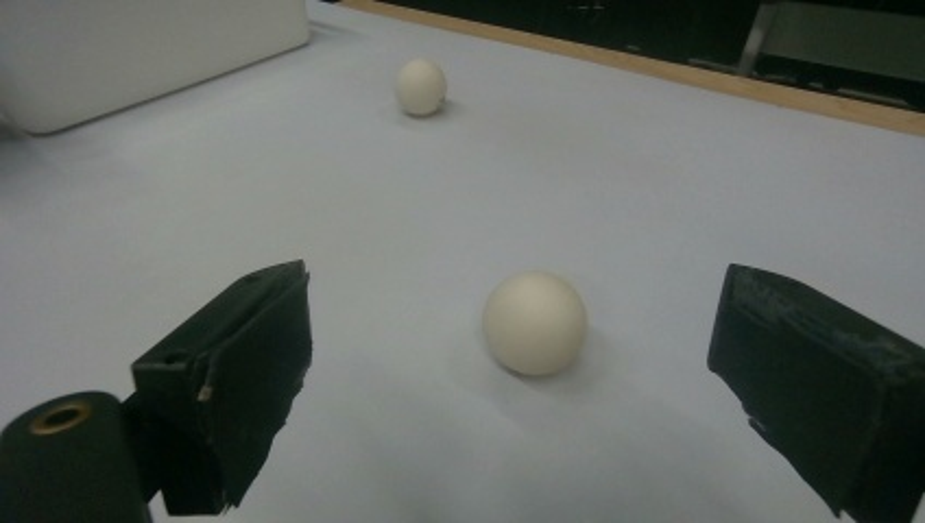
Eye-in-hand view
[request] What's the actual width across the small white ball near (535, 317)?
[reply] 1.5 inches
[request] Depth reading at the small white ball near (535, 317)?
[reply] 6.6 inches
